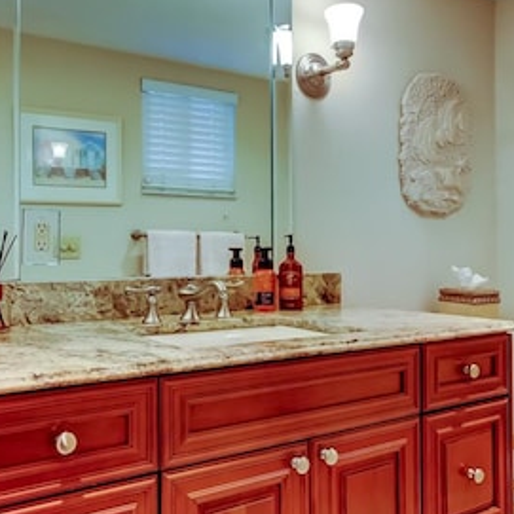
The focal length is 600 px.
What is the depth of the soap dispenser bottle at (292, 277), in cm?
189.6
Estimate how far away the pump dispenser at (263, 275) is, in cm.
189.0
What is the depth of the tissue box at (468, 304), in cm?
220.7
